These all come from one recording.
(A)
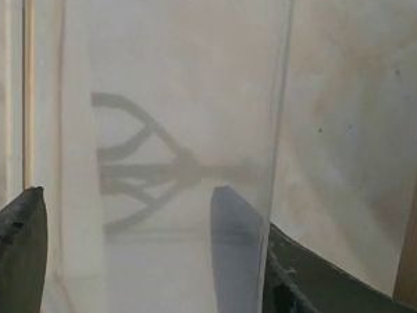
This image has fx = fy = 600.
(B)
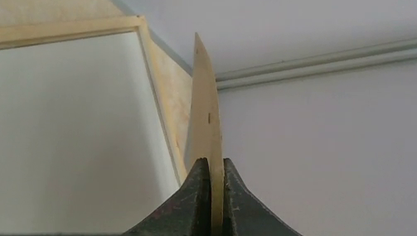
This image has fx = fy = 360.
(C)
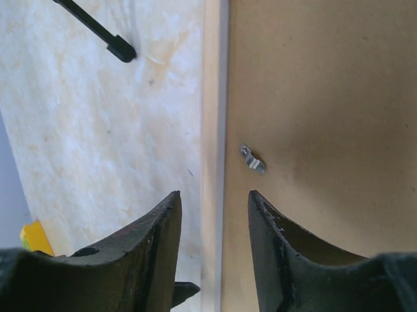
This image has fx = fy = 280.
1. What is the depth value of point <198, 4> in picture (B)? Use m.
0.554 m
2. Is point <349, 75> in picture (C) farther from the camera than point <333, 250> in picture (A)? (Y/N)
N
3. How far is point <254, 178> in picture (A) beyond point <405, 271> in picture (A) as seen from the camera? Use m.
0.050 m
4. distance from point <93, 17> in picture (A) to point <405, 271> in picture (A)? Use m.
0.204 m
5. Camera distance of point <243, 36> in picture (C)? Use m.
0.167 m
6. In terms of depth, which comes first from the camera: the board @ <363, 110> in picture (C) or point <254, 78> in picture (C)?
the board @ <363, 110> in picture (C)
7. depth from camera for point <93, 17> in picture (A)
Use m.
0.287 m
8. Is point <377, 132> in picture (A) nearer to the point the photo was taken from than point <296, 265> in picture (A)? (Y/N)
N
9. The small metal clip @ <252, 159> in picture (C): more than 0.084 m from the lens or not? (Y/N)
Y
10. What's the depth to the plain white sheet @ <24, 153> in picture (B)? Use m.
0.387 m
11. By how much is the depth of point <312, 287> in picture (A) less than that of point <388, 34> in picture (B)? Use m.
0.481 m
